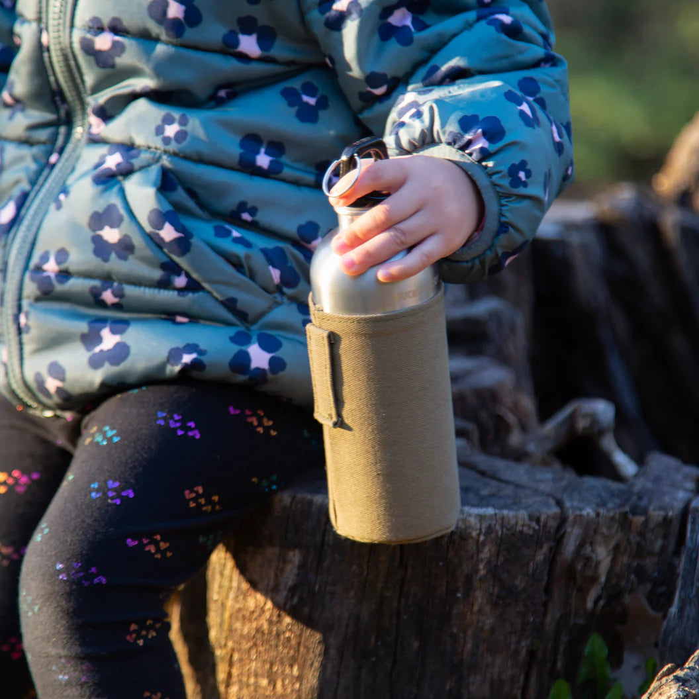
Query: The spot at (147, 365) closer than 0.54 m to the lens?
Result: No.
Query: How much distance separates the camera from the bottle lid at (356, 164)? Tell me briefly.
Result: Around 0.656 m.
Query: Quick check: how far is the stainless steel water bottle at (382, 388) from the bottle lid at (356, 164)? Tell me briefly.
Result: Straight line: 0.112 m.
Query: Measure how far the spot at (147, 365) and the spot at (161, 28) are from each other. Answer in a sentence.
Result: The distance is about 0.184 m.
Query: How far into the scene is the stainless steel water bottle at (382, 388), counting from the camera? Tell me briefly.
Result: Looks like 0.665 m.
